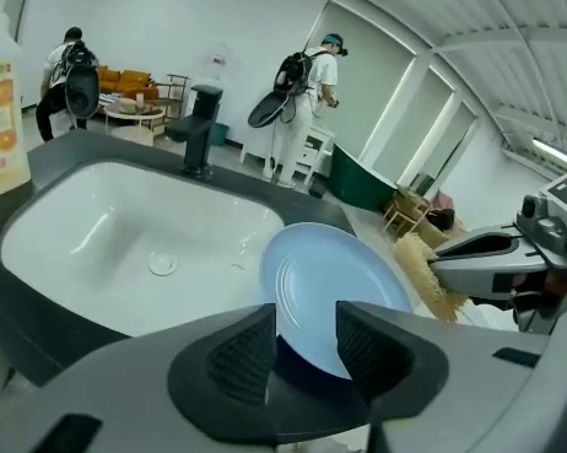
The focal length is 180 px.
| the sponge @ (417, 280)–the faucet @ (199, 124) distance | 1.2 ft |
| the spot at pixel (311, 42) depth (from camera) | 6.0 ft |
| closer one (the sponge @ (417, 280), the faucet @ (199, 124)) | The sponge |
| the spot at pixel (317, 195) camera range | 7.7 ft |
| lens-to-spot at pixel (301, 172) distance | 8.1 ft |
